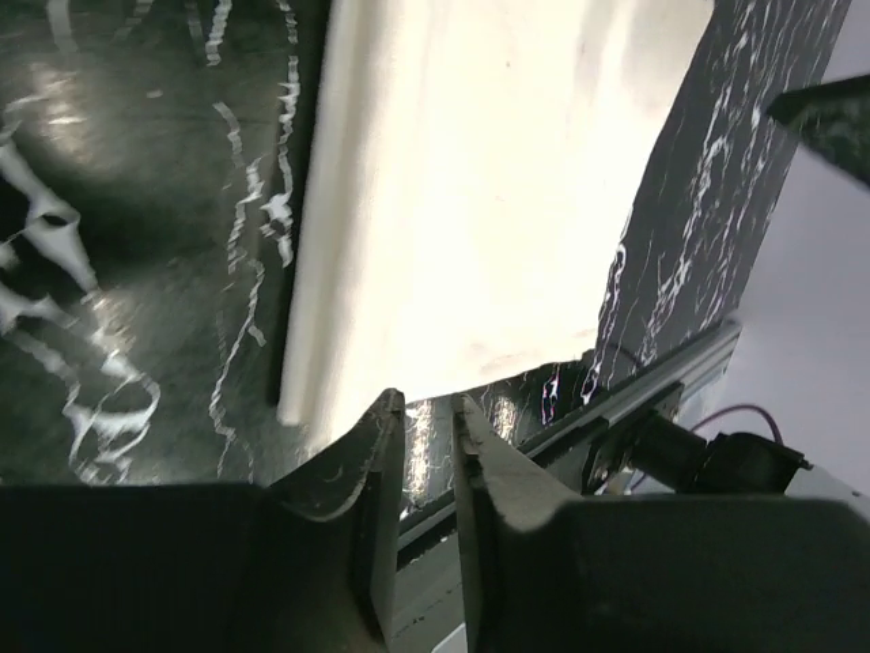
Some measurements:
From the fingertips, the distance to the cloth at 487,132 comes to 145 millimetres.
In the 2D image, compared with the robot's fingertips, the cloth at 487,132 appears higher.
